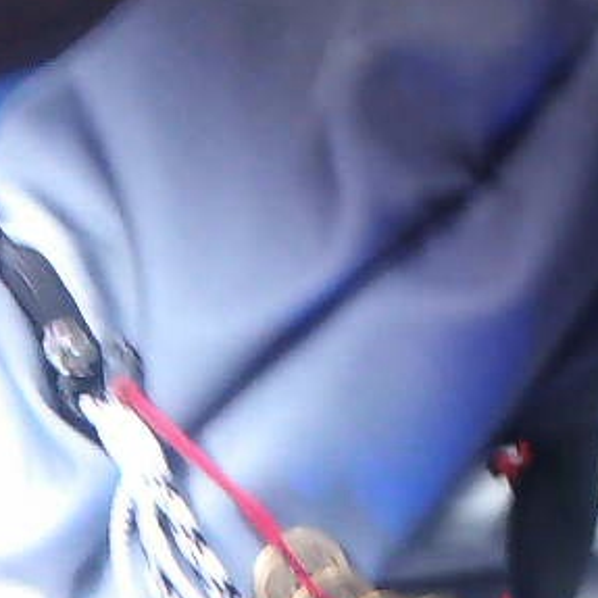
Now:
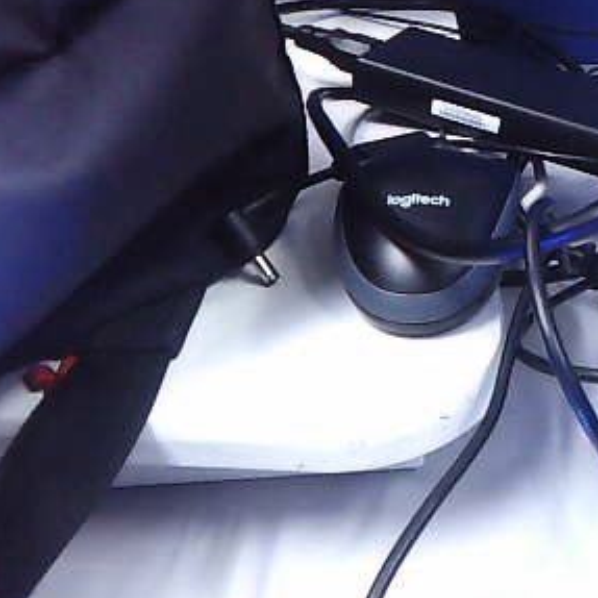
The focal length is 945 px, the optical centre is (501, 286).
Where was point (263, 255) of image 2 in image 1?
out of view
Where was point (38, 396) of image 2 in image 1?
[503, 482]
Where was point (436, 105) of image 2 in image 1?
out of view
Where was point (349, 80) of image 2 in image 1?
out of view
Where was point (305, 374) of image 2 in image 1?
out of view
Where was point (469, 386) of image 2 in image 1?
out of view
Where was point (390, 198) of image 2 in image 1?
out of view
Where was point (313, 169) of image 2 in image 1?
out of view
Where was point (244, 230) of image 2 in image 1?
out of view
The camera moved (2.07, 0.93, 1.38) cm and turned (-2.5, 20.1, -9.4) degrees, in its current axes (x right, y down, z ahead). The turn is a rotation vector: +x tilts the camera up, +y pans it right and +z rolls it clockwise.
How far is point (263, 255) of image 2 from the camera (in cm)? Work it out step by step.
In image 1: out of view, so can't triangulate
Depth ≈ 33.9 cm
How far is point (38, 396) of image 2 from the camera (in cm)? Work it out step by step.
In image 1: (503, 482)
Lens distortion: small
Corrected for the turn = (503, 482) rotated by (2.5, -20.1, 9.4) degrees = (129, 420)
Parallax in x = 129 - 38 = 91 px
Pixels from centre = 129 - 501 = -372 px
Depth = (focal length * move right - pixels from centre * move ahead) / parallax = (945 * 2.07 - (-372) * 1.38) / 91 = (1956.15 - (-513.36)) / 91 = 2469.51 / 91 = 27.1 cm
